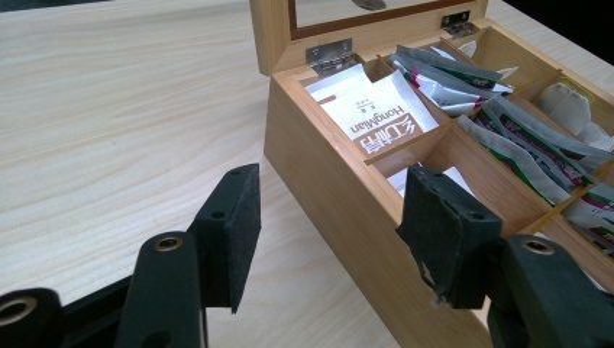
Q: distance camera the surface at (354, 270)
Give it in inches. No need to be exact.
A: 8 in
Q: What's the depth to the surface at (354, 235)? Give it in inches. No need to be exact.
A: 7 in
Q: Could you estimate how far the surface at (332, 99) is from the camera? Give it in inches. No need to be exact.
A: 8 in
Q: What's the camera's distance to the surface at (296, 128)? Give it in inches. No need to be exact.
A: 7 in
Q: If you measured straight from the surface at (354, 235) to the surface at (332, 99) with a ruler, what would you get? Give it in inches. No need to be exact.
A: 3 in
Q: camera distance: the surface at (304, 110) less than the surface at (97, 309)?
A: no
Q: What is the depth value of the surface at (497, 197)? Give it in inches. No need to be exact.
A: 7 in
